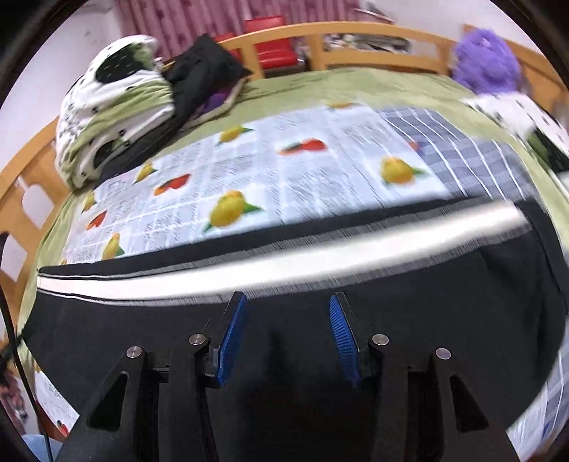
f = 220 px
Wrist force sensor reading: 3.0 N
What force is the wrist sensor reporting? 3.0 N
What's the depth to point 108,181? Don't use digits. Forty-six centimetres.
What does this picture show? A robot gripper with blue-tipped fingers is in front of a bed with a black and white cloth spread over a fruit-patterned sheet.
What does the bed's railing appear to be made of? Light-coloured wood
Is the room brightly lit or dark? Brightly lit
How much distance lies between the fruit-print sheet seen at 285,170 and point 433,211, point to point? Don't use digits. Twenty-one centimetres.
